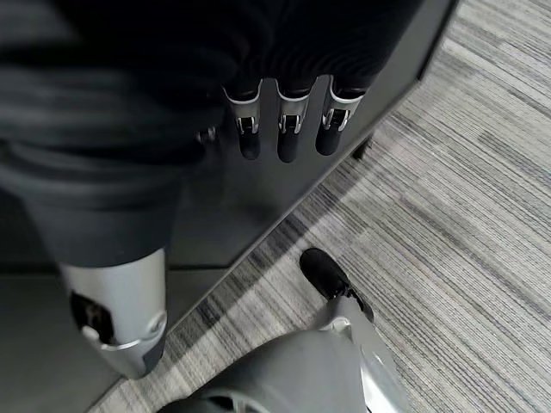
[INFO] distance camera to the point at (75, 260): 6.2 centimeters
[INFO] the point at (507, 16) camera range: 64.1 centimeters
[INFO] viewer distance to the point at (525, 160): 56.8 centimeters
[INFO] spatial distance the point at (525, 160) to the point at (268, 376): 72.4 centimeters
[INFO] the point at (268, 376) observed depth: 14.3 centimeters
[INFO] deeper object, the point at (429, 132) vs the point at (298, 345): the point at (429, 132)
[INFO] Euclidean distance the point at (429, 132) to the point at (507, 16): 35.8 centimeters
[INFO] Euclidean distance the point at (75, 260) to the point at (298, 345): 15.8 centimeters
